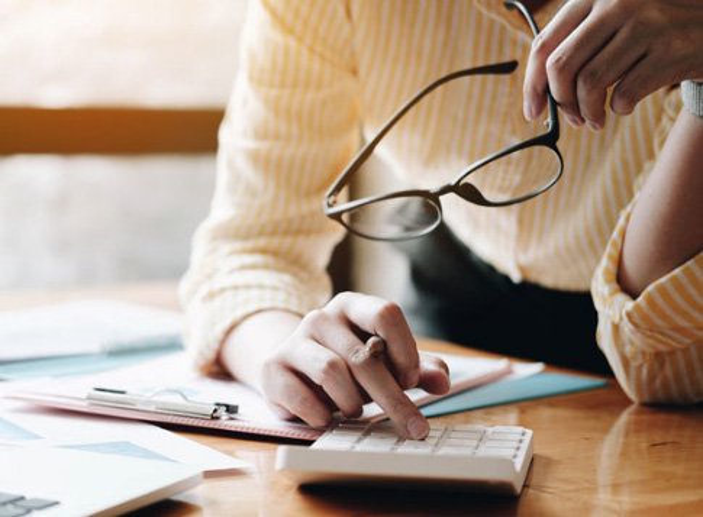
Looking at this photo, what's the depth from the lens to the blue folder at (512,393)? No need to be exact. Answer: about 91 centimetres
